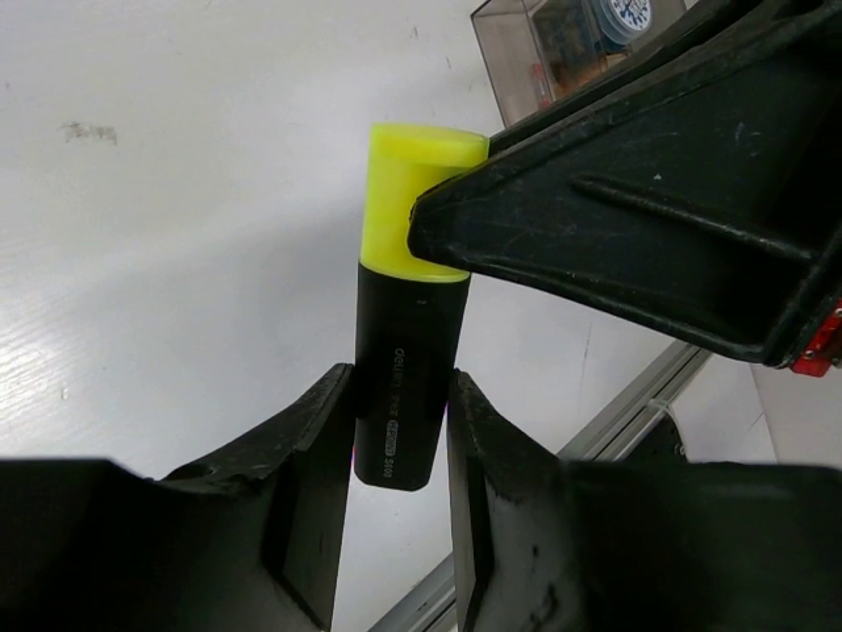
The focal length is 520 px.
**In this picture, how far from the camera is the yellow-capped highlighter at (411,299)?**
4.9 inches

